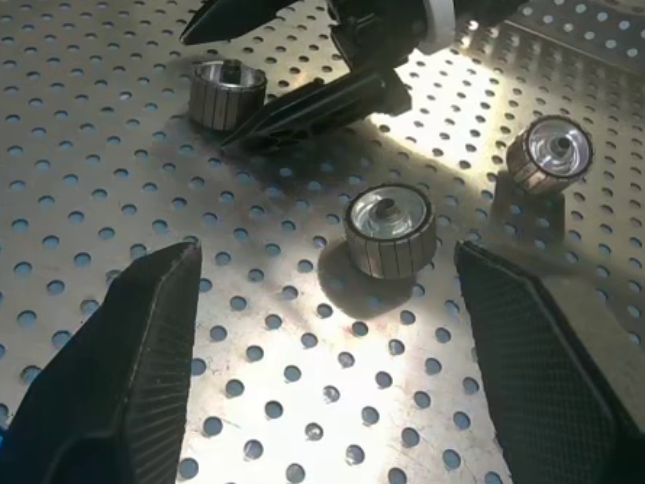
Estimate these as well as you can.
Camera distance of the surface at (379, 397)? 8.1 in
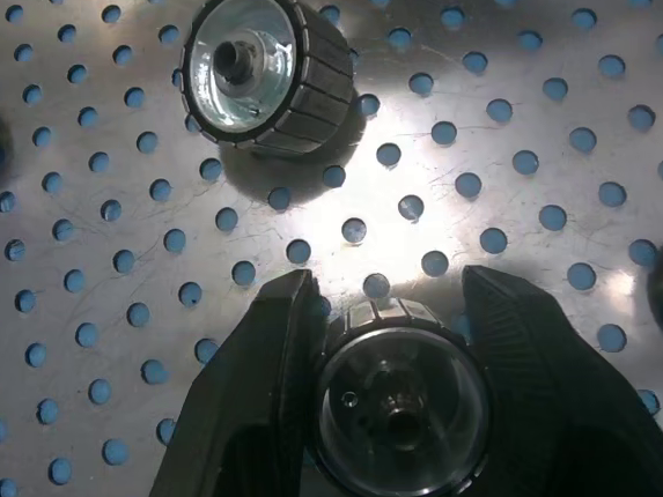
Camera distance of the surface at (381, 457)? 3.2 in
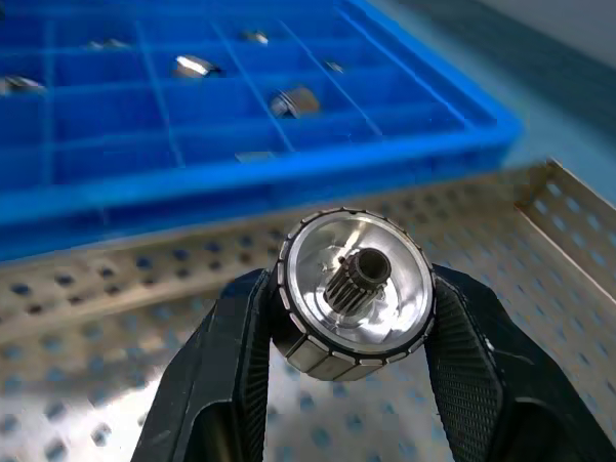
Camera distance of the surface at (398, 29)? 12.1 in
